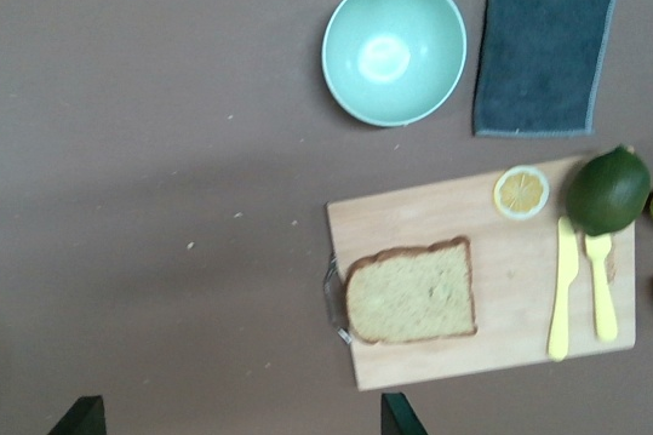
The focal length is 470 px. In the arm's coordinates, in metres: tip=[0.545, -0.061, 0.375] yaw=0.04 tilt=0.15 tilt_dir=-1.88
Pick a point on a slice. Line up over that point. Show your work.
Slice: pixel (408, 295)
Spot straight below the gripper: (278, 200)
Gap right in the picture ≈ 0.145 m
Gap up in the picture ≈ -0.102 m
Picture right, in the arm's axes = (cos(yaw), sin(yaw)) = (cos(0.04), sin(0.04)) = (0.999, 0.040)
Picture up, in the arm's axes = (-sin(yaw), cos(yaw)) = (-0.040, 0.999)
Move = gap right × picture right + gap up × picture up = 0.145 × (0.999, 0.040) + (-0.102) × (-0.040, 0.999) = (0.149, -0.096) m
Target = tip + move = (0.545, -0.061) + (0.149, -0.096) = (0.694, -0.157) m
Length of the move = √(0.149² + (-0.096)²) = 0.177 m
Lined up before moving (within 0.02 m)? 0.177 ≥ 0.02, so no
